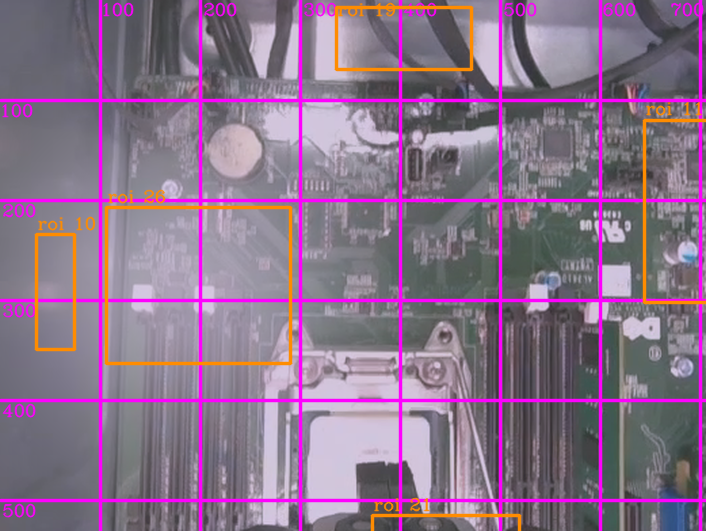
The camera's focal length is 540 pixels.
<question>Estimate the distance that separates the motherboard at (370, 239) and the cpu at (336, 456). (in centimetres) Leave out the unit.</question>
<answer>7.9</answer>
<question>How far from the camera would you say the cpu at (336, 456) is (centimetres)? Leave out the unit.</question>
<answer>18.8</answer>
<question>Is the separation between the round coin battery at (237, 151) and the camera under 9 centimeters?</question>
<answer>no</answer>
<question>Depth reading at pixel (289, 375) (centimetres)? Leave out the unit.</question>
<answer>19.2</answer>
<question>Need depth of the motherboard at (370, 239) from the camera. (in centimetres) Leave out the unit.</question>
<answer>20.2</answer>
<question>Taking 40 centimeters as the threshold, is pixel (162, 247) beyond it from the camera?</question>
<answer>no</answer>
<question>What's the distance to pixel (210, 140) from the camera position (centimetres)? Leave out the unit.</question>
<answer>19.6</answer>
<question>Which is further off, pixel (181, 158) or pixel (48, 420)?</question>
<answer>pixel (181, 158)</answer>
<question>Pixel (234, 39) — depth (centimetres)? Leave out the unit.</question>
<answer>21.3</answer>
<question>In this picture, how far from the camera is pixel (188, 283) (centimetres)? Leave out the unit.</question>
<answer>19.7</answer>
